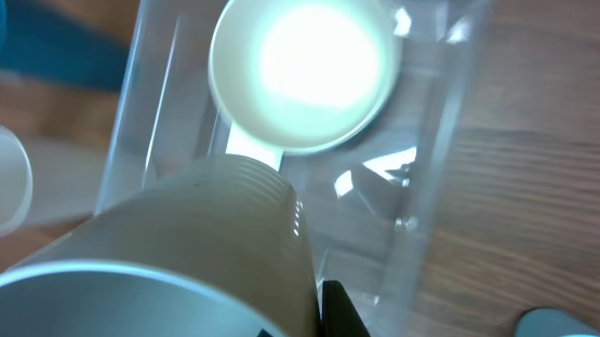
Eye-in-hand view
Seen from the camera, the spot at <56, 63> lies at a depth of 0.377m.
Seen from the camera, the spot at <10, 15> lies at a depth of 0.318m.
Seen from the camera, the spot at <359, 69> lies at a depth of 0.353m.
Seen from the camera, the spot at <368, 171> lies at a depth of 0.377m.
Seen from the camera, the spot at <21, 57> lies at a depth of 0.343m.
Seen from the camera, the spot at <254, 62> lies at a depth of 0.361m.
